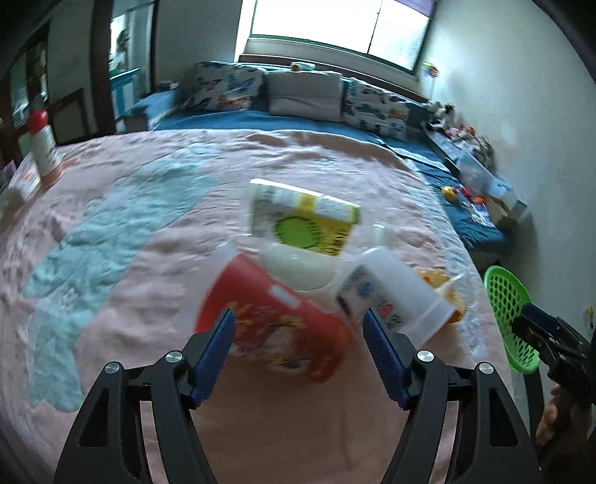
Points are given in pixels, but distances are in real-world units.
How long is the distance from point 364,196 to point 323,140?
19.8cm

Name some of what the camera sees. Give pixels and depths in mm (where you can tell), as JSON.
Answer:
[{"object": "clear plastic cup", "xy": [395, 294]}, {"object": "yellow-green carton", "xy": [306, 220], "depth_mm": 214}, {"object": "pink-covered table", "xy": [112, 298], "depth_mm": 190}, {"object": "red cup", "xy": [276, 328], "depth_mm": 144}, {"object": "white tub", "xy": [298, 264], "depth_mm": 260}]

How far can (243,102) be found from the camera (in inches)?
55.56

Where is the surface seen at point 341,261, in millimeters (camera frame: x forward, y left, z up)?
(273, -53, -10)

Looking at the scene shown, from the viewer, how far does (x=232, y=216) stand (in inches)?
11.40

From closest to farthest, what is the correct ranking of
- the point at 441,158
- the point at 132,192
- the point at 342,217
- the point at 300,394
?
the point at 300,394
the point at 342,217
the point at 132,192
the point at 441,158

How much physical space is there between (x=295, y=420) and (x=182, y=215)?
275mm

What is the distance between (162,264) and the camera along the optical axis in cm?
23.0

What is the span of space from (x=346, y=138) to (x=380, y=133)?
1.43 metres

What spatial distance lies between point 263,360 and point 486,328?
0.32 meters

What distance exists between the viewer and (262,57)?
60.56 inches

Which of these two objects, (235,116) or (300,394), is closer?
(300,394)

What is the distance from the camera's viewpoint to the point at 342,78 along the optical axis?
1.53m

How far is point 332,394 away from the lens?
175 mm

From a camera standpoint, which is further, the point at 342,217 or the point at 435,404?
the point at 342,217

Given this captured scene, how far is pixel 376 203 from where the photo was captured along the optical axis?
36.8 cm

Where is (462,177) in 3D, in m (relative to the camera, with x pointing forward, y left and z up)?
(1.326, -1.241, 0.575)

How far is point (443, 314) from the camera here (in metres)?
0.15
